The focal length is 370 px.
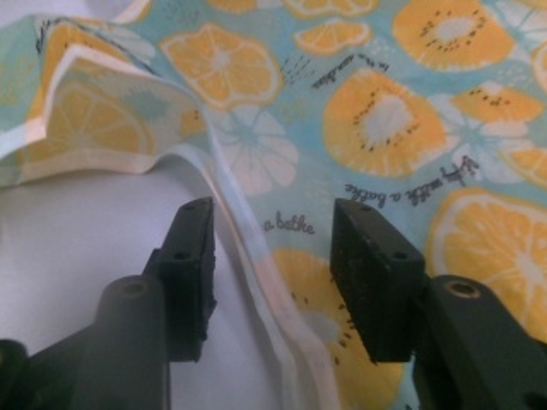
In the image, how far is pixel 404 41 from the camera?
0.548 feet

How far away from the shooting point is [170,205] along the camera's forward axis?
0.384 ft

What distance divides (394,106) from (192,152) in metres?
0.072

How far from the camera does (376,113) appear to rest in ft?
0.433

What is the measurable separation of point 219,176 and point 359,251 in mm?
52

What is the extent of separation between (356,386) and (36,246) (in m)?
0.102

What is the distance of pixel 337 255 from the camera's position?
0.314 feet

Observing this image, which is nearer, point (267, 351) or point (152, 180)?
point (267, 351)

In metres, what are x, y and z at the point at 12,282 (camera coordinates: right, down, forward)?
(-0.088, 0.026, 0.118)

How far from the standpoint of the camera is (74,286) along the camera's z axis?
11.0 centimetres

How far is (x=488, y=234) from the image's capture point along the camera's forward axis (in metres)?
0.099

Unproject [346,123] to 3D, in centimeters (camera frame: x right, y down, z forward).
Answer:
(2.5, -2.9, 13.5)

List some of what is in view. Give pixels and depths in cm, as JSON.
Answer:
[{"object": "fruit-print tote bag", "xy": [255, 248], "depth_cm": 10.2}]

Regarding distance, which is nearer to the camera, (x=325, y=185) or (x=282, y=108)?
(x=325, y=185)

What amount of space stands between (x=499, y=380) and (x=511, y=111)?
0.129m

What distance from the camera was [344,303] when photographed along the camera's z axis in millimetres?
96

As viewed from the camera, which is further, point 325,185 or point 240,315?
point 325,185

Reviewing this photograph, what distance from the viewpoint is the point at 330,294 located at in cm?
9.7
